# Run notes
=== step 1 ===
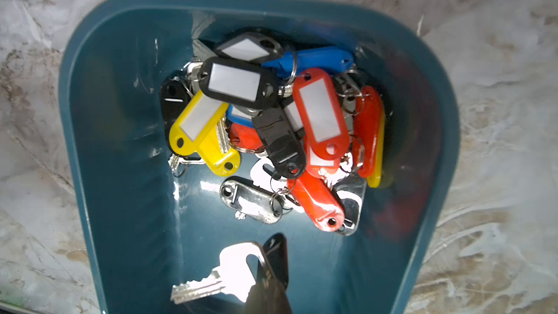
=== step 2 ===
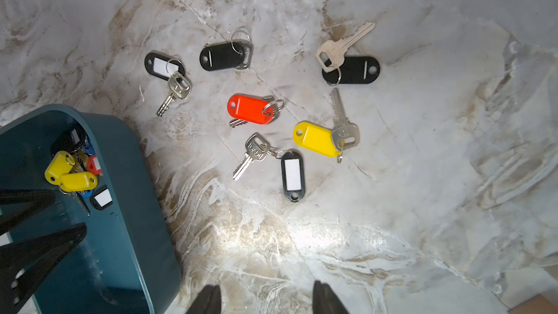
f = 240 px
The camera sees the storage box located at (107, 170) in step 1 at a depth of 13.2 cm.
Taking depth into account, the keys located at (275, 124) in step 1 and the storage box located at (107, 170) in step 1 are 9.7 cm apart.
